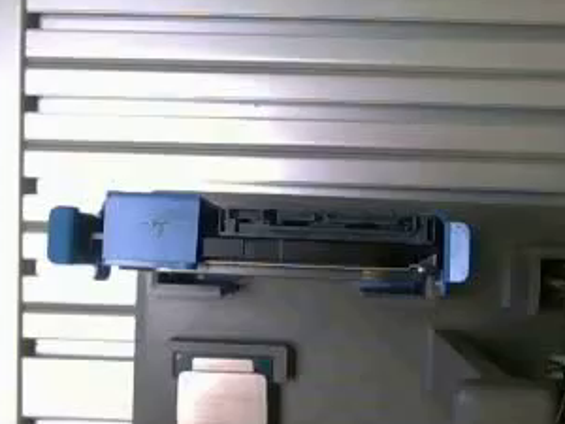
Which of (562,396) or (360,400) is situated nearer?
(562,396)

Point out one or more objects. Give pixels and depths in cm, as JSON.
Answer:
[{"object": "cpu", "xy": [225, 406], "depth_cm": 34.1}]

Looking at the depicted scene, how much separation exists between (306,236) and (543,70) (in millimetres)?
205

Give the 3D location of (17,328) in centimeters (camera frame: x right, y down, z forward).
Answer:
(-13.1, 5.9, 37.3)

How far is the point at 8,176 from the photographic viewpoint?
0.38m

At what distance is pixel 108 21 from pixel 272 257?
21.5cm

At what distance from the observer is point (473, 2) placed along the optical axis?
1.180 ft

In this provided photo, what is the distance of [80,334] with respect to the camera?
37.1cm

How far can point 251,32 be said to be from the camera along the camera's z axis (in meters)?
0.37

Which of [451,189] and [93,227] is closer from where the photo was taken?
[93,227]

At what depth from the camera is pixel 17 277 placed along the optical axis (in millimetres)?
374

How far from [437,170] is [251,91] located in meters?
0.10

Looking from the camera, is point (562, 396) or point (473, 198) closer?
point (562, 396)

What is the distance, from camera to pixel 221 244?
0.21 metres

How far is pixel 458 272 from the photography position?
19.2 centimetres

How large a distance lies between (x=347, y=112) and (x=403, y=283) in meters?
0.09

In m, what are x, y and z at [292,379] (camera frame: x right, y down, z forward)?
(0.005, 0.081, 0.351)

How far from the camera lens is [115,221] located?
0.21 metres
